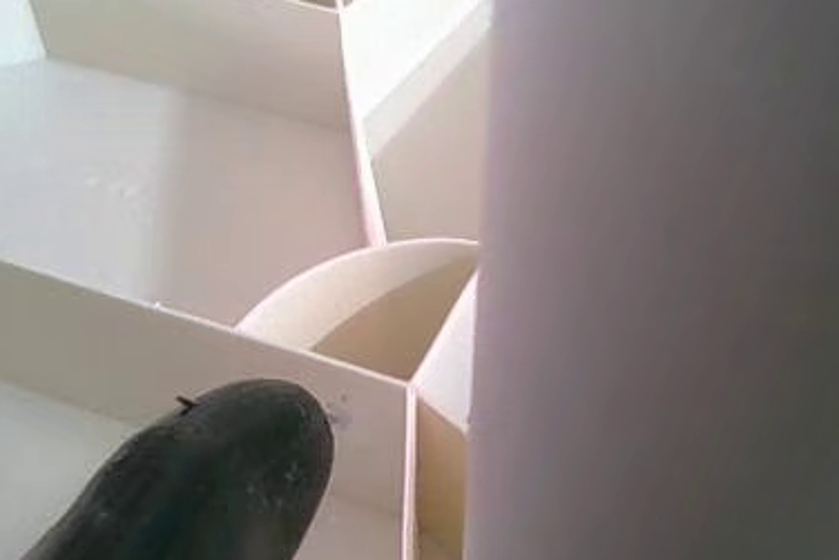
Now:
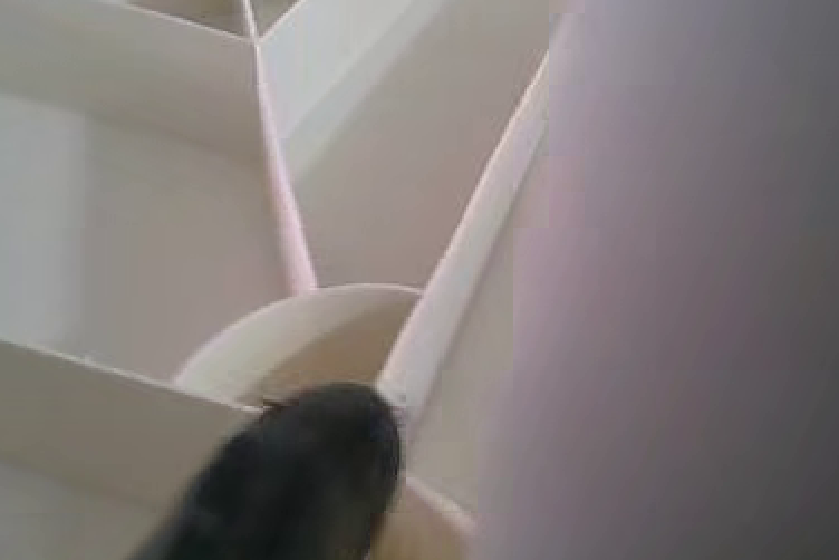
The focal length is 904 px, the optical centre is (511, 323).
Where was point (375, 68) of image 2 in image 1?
[462, 39]
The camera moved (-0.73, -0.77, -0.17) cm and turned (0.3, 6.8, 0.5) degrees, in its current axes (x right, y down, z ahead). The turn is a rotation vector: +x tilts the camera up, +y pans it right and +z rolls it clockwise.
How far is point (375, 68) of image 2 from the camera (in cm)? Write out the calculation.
Same point in image 1: (462, 39)
Lens distortion: small
With the camera's turn undone = (462, 39) rotated by (-0.3, -6.8, -0.5) degrees = (351, 41)
Disparity in y = 41 − 68 = -27 px
Pixels from centre = 41 − 323 = -282 px
Depth = (focal length × move down − pixels from centre × move ahead) / disparity = (904 × (-0.77) − (-282) × (-0.17)) / (-27) = (-696.08 − 47.94) / (-27) = -744.02 / (-27) = 27.6 cm
